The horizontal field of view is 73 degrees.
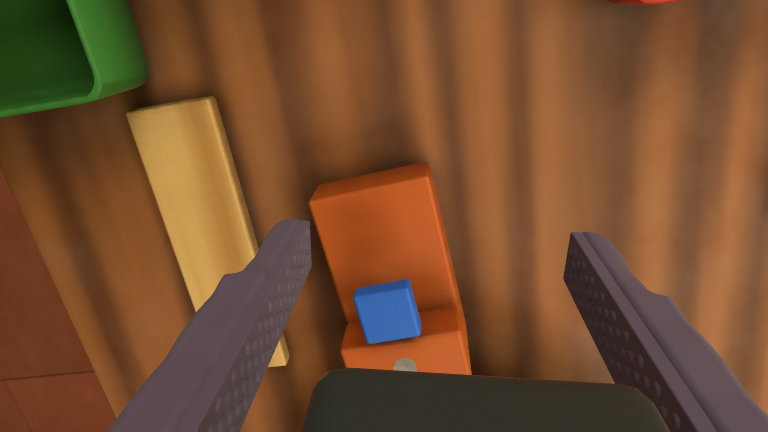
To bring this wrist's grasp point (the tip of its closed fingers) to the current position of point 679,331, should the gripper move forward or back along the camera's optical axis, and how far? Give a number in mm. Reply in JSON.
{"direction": "back", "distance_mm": 56}

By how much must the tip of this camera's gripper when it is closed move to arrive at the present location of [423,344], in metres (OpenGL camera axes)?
(0.002, -0.050, -0.082)

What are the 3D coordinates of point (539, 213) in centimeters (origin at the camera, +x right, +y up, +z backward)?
(8.1, 0.1, -27.2)

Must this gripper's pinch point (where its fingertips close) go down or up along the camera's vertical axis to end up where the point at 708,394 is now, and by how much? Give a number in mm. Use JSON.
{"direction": "down", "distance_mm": 21}

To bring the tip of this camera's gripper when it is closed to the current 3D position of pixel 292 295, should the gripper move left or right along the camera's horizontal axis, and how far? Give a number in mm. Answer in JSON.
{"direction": "left", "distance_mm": 42}

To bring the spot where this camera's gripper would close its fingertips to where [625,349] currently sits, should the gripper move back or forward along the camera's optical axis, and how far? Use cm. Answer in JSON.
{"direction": "back", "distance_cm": 5.1}

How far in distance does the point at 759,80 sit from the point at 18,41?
1.153 ft

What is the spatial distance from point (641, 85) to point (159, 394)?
239mm

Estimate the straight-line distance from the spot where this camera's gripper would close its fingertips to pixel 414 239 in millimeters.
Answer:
87

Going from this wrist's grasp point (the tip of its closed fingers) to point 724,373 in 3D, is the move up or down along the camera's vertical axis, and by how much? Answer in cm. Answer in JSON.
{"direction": "down", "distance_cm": 1.9}

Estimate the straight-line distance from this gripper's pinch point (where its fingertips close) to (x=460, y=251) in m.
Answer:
0.119

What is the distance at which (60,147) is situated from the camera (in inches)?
10.97

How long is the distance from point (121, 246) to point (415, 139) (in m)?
0.179

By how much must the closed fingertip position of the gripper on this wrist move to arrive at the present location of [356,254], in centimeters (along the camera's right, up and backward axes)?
(-3.1, -0.8, -9.3)

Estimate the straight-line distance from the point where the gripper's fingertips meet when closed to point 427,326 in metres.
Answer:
0.097

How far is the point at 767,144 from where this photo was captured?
0.820ft

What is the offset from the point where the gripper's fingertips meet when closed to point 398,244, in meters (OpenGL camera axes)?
(-0.010, -0.003, -0.089)

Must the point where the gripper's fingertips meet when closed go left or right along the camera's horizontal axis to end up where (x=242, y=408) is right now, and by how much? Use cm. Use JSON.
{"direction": "left", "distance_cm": 4.5}

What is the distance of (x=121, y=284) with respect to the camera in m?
0.309

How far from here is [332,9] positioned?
24.2 centimetres
